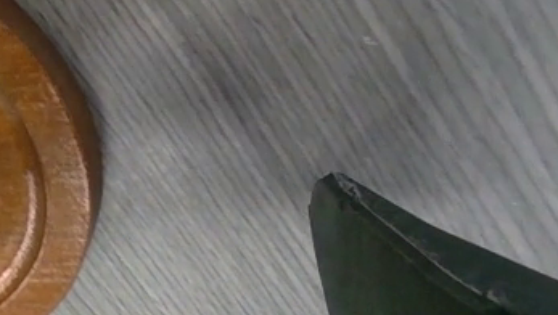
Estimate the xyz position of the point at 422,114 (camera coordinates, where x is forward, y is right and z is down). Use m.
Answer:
(0.153, 0.029, -0.009)

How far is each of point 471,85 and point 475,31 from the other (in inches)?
0.46

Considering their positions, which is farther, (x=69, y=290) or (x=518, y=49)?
(x=69, y=290)

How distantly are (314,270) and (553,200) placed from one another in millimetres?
54

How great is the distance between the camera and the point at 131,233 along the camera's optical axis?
16.5 centimetres

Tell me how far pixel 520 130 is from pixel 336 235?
47 mm

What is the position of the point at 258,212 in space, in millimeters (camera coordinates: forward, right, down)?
(163, -5, 13)

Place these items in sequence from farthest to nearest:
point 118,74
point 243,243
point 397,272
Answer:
1. point 243,243
2. point 118,74
3. point 397,272

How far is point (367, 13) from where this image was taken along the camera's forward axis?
14.1cm

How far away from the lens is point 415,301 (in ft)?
0.334

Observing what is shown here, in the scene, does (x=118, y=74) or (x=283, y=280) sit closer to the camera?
(x=118, y=74)

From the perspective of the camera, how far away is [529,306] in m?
0.084

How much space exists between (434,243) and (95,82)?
0.077m

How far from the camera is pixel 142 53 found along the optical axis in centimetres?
14.3

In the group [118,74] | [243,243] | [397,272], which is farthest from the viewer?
[243,243]

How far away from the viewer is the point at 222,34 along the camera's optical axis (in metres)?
0.142

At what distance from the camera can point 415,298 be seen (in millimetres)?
102

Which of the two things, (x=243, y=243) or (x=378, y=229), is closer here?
(x=378, y=229)

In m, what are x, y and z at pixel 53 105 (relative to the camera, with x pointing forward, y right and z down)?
(0.137, -0.046, -0.011)

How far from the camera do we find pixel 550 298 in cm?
8.9

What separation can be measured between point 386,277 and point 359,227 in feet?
0.045

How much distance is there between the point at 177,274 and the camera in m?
0.171
